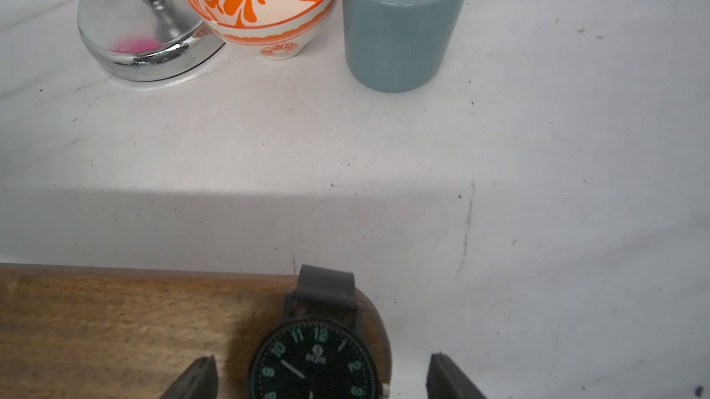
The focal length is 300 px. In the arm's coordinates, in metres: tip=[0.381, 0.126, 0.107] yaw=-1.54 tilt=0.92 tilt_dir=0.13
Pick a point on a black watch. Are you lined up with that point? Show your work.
Black watch: pixel (314, 383)
Where the gripper would land, going straight down: (321, 374)
Gap right in the picture ≈ -0.002 m
Gap up in the picture ≈ -0.002 m
Picture right, in the arm's axes = (cos(yaw), sin(yaw)) = (cos(-1.54), sin(-1.54)) = (0.031, -1.000)
Picture up, in the arm's axes = (-sin(yaw), cos(yaw)) = (1.000, 0.031)
Move = gap right · picture right + gap up · picture up = -0.002 · (0.031, -1.000) + (-0.002) · (1.000, 0.031) = (-0.002, 0.002) m
New position = tip + move = (0.381, 0.126) + (-0.002, 0.002) = (0.379, 0.128) m
Length of the move = √((-0.002)² + 0.002²) = 0.003 m
Lined up (within 0.02 m)? 0.003 < 0.02, so yes
